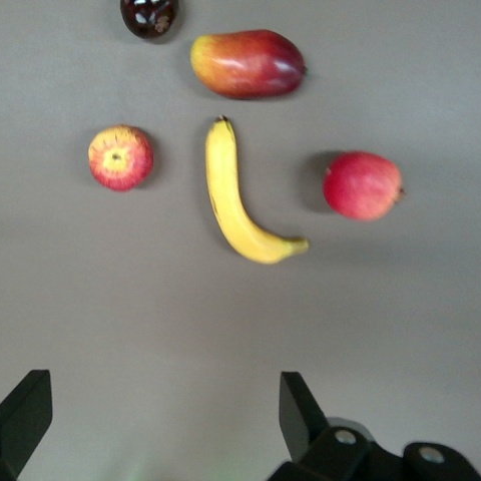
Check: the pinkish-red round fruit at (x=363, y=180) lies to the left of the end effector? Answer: No
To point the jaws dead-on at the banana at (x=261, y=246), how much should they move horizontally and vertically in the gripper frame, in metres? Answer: Move the gripper 0.096 metres to the right and 0.034 metres up.
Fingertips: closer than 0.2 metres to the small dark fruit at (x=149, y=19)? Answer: No
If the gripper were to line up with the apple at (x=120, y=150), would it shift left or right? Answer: Hmm, left.
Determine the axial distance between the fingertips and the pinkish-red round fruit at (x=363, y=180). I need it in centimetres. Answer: Roughly 24.9 centimetres.
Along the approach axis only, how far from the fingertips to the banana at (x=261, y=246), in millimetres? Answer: Around 311 millimetres forward.
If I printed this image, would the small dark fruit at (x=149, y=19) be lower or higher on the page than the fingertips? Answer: The small dark fruit at (x=149, y=19) is higher in the image.
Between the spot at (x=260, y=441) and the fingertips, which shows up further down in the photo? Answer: In the photo, the spot at (x=260, y=441) appears further down.
